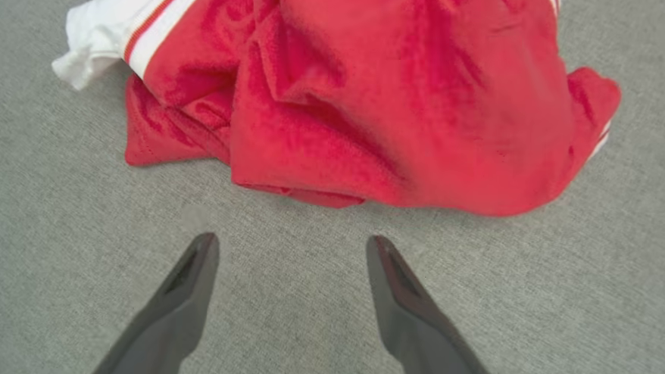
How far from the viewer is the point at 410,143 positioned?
0.419 ft

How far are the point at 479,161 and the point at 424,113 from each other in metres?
0.031

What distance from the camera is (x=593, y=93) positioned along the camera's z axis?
17.5cm

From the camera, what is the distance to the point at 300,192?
6.90 inches

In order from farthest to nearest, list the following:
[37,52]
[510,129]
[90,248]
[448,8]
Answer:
[37,52] → [90,248] → [510,129] → [448,8]

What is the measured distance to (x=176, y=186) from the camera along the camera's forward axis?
187 mm

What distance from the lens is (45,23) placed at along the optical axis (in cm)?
21.4

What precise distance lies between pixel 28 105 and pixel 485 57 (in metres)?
0.242

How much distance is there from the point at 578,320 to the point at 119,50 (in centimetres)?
23.5

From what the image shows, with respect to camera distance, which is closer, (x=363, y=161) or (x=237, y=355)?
(x=363, y=161)

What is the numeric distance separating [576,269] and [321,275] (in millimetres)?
115

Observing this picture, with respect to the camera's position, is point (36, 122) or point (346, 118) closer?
point (346, 118)

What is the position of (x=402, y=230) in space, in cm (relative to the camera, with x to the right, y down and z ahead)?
(3.3, 2.1, 18.2)

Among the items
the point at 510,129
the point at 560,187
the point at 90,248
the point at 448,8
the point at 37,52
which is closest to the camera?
the point at 448,8

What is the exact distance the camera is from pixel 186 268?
0.290 ft

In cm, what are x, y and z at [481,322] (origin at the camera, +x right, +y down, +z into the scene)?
(6.6, 6.1, 17.3)

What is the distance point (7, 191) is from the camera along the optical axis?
7.51 inches

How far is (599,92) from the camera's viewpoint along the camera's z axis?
0.578ft

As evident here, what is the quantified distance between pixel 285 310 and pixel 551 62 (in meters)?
0.153

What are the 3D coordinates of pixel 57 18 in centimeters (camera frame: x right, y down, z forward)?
(-17.2, -10.7, 21.4)

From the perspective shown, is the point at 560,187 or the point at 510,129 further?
the point at 560,187

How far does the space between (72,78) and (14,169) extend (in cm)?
8.0

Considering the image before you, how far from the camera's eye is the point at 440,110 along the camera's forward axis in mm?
128
